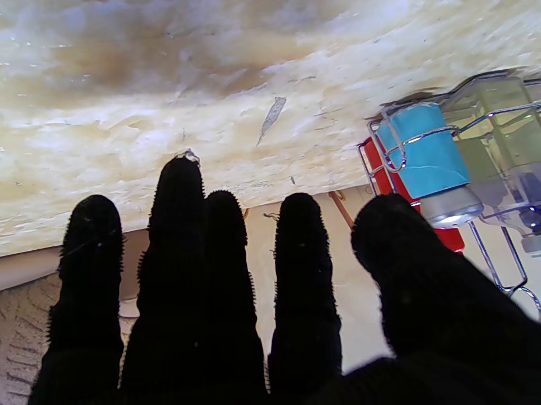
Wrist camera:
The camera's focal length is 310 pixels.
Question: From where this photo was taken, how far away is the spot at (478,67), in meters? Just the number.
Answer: 0.223

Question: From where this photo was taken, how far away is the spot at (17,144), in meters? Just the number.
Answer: 0.152

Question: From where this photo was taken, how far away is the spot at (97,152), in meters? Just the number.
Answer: 0.185

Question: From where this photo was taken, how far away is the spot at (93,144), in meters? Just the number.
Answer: 0.176

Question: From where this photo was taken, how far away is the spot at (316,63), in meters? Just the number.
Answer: 0.165

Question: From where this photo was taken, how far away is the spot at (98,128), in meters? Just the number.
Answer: 0.161

